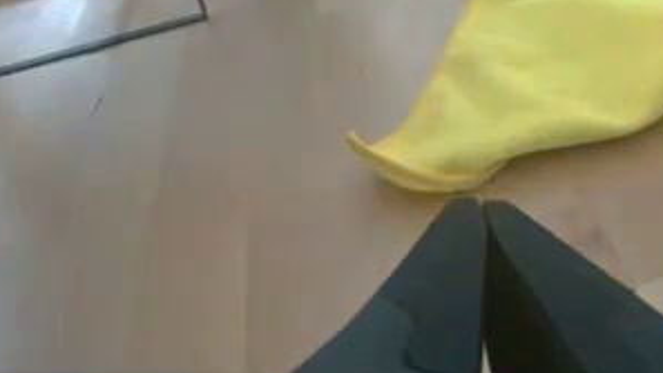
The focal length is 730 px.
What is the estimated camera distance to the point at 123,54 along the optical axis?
20.28 inches

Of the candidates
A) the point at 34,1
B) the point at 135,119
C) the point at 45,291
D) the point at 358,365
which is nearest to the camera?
the point at 358,365

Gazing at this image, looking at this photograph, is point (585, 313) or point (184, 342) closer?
point (585, 313)

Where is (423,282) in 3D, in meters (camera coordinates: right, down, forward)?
(0.010, 0.010, 0.079)

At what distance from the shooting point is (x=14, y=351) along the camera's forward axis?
0.317 metres

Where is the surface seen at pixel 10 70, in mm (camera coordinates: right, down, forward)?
(-231, -85, 547)

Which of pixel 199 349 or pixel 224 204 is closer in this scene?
pixel 199 349

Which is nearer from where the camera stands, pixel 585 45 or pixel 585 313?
pixel 585 313

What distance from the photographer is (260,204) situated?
1.139ft

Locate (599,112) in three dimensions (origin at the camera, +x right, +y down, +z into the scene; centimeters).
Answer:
(11.7, -3.2, 30.5)

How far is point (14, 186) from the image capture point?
418mm

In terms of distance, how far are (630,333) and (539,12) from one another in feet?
1.171

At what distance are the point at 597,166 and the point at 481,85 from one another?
75 mm

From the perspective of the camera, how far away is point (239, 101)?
42.4cm

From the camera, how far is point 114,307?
1.054ft

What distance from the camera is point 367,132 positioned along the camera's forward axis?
0.367m

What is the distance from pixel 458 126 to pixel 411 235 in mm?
60

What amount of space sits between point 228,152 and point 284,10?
16.1cm

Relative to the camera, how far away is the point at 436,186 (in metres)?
0.306

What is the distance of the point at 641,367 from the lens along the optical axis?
6.1 cm

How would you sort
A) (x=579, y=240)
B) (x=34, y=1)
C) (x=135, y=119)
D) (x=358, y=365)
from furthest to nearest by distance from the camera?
(x=34, y=1)
(x=135, y=119)
(x=579, y=240)
(x=358, y=365)

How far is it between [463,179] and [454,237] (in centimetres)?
21.7

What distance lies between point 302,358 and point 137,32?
0.346 m
